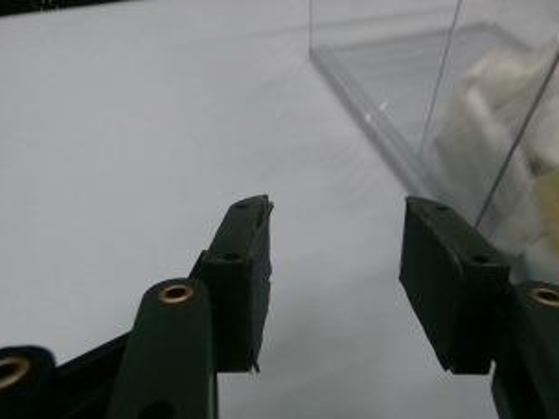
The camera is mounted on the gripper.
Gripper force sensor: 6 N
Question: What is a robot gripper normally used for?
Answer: It is used for grasping, holding and moving objects.

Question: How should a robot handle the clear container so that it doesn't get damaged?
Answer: Grip it gently and avoid scraping or squeezing its clear sides.

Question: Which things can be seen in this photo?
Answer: Black gripper fingers, a clear container with pale items inside, and a white surface.

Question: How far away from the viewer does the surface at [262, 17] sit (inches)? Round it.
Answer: about 13 inches

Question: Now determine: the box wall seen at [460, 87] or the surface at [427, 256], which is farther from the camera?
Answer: the box wall seen at [460, 87]

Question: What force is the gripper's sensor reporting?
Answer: The gripper's force sensor is reporting 6 N.

